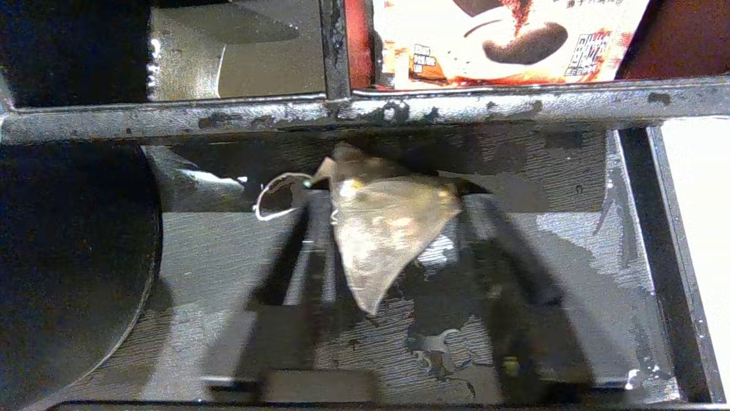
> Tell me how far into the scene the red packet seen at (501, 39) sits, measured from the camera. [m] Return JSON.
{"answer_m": 0.098}
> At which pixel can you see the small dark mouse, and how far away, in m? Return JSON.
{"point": null, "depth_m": null}
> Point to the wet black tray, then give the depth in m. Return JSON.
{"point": [570, 256], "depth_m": 0.131}
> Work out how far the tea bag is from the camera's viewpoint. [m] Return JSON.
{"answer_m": 0.108}
